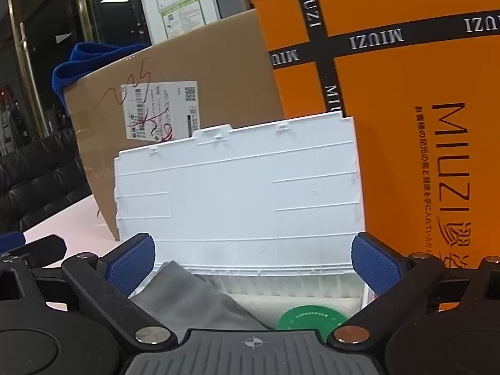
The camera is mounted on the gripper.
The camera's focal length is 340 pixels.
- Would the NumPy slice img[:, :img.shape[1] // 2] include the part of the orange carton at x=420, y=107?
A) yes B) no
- B
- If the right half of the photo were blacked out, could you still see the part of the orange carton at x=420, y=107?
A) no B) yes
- A
